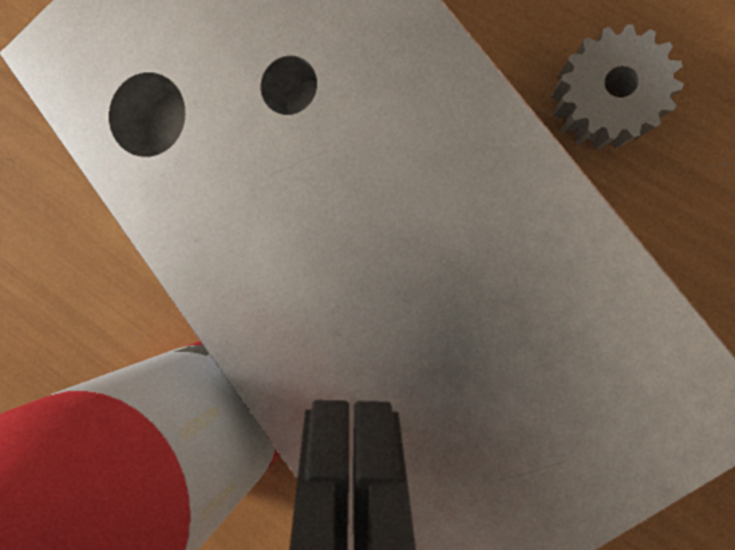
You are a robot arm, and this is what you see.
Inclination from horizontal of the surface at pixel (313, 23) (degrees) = 0
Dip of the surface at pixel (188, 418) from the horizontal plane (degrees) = 90
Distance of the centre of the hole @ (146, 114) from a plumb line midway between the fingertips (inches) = 4.1
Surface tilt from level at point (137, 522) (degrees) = 63
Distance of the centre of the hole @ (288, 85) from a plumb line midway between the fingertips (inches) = 3.4
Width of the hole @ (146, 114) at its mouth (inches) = 1.0
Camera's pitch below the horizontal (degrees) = 81
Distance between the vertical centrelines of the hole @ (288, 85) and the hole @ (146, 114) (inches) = 1.7
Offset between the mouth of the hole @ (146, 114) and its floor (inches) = 0.9
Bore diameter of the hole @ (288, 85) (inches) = 0.7
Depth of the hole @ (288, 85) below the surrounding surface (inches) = 1.0
